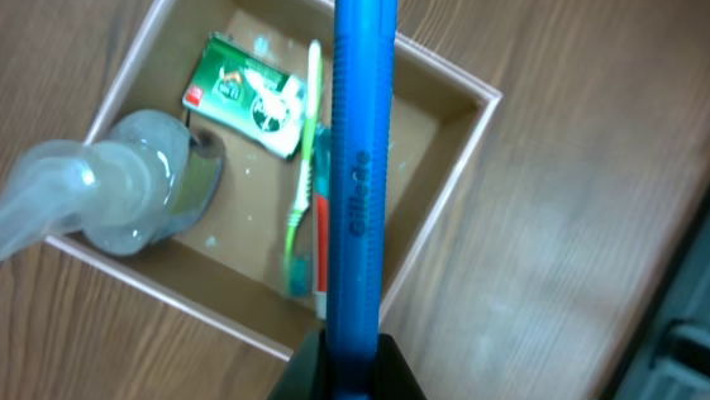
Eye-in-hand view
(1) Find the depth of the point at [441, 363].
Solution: Approximately 0.34 m
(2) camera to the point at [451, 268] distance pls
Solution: Approximately 0.34 m
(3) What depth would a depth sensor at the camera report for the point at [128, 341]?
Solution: Approximately 0.32 m
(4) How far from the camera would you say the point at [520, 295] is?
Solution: Approximately 0.35 m
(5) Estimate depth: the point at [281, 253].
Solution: Approximately 0.33 m
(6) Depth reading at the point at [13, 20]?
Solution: Approximately 0.30 m
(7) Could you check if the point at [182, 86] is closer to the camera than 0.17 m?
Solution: Nope
